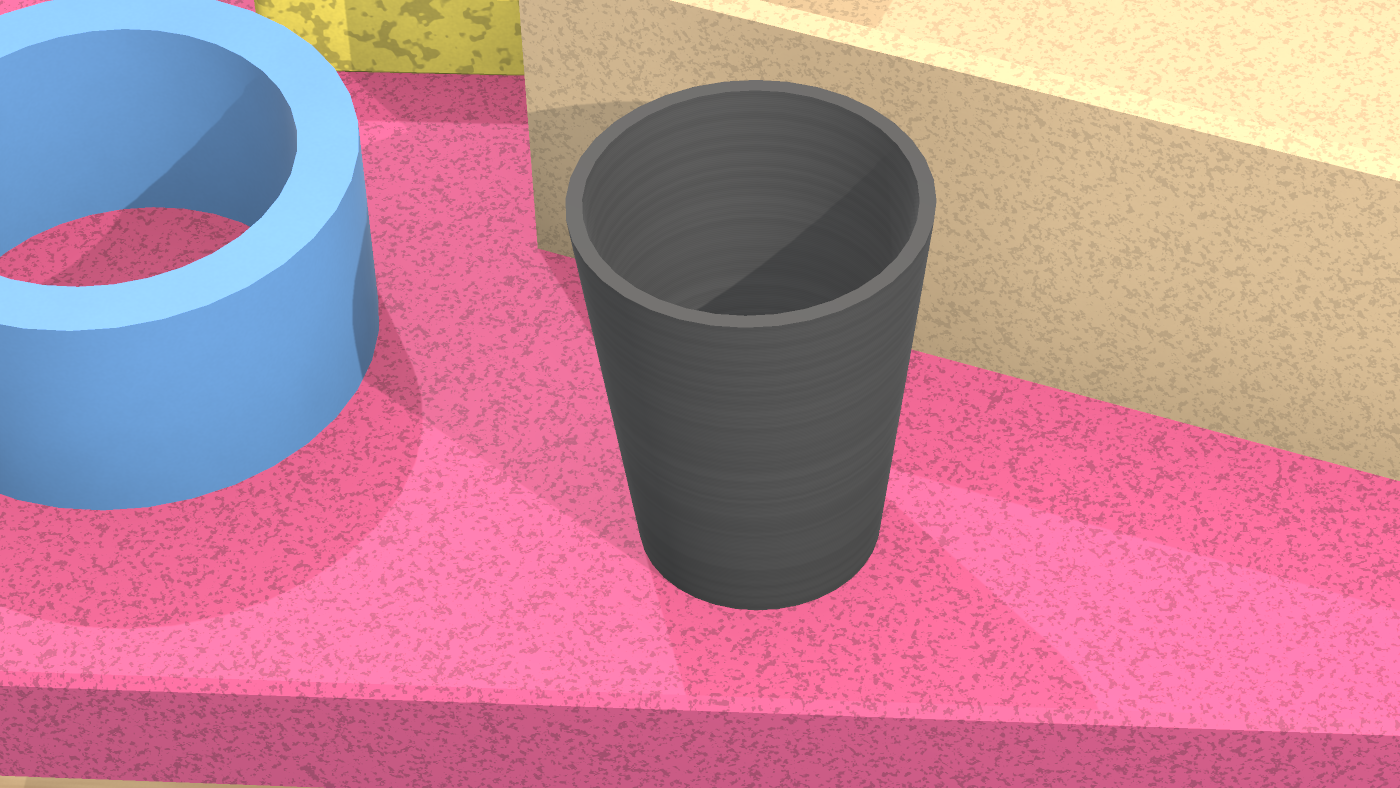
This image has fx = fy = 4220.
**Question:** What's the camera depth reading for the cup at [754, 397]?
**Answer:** 74.4 centimetres.

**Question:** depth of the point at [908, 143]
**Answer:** 76.2 centimetres.

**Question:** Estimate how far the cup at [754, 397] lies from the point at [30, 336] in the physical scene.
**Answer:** 14.1 centimetres.

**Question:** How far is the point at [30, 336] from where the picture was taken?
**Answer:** 78.6 centimetres.

